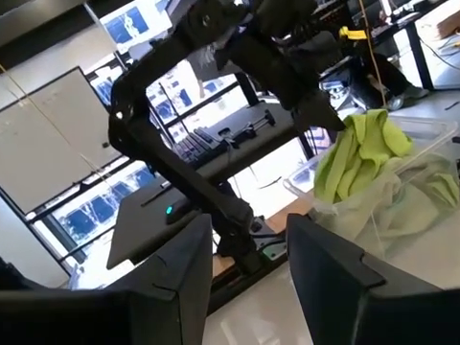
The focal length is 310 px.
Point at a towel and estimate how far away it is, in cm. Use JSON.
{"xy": [391, 193], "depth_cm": 48.6}
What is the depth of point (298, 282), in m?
0.093
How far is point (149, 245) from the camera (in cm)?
89.7
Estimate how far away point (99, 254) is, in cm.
331.6
